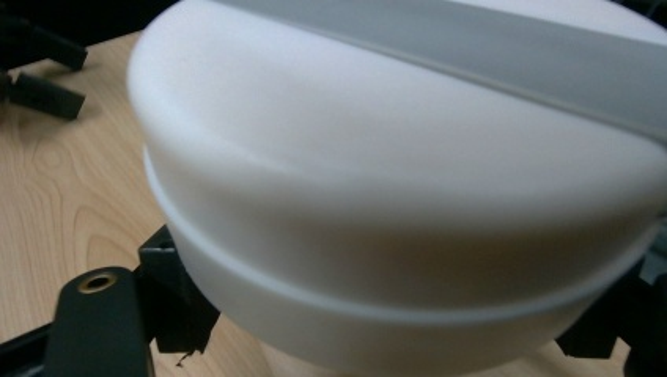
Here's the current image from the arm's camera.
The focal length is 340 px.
Tell me the distance between the camera and the point at [60, 150]. Roughly is fine. Write numbers in words.
Answer:
two hundred forty-seven millimetres
The point at [36, 259] further away than the point at [99, 186]?
Answer:
no
What's the camera depth reading for the point at [145, 223]? Roughly is fine. Write numbers in words.
Answer:
one hundred ninety-six millimetres
depth of the point at [96, 203]
Roughly is fine. Write numbers in words.
Answer:
two hundred nine millimetres
the depth at the point at [44, 60]? Roughly is fine. Write numbers in words.
Answer:
three hundred thirty-two millimetres
Not the pixel distance, the real one: how far is the point at [60, 150] from the point at [44, 60]? Roughly is fine. Write numbers in words.
Answer:
one hundred fifty-three millimetres
What depth does the camera see the point at [65, 102] at? Roughly is fine. Write numbers in words.
Answer:
two hundred fifty-nine millimetres
